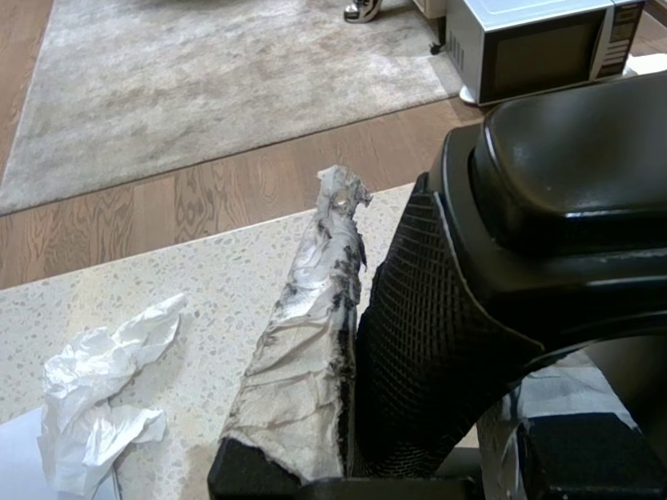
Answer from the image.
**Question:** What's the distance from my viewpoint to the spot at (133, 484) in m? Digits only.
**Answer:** 0.28

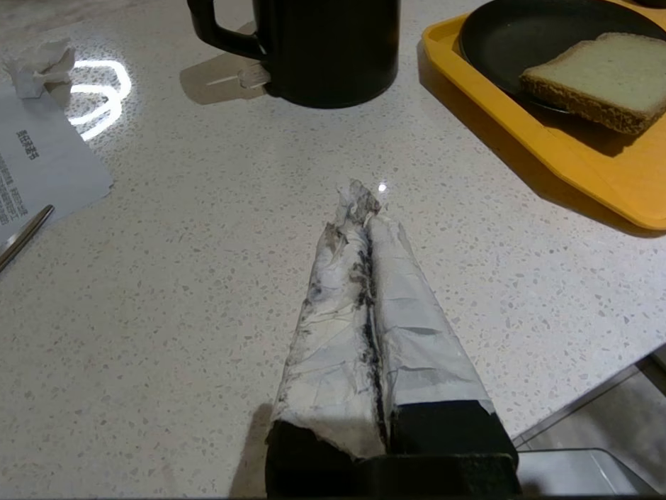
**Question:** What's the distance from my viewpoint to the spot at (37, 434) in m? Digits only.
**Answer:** 0.28

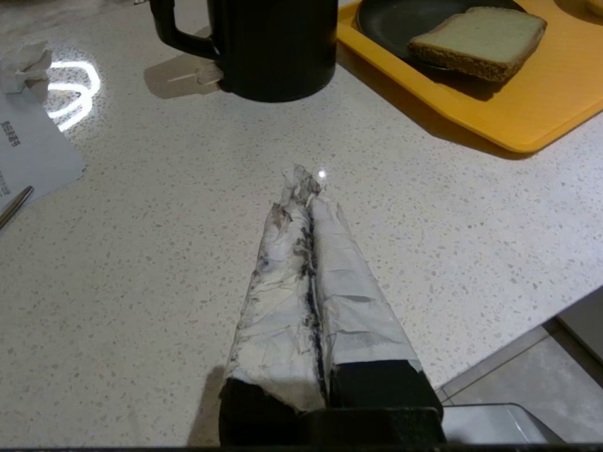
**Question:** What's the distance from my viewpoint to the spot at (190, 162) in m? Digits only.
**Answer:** 0.40

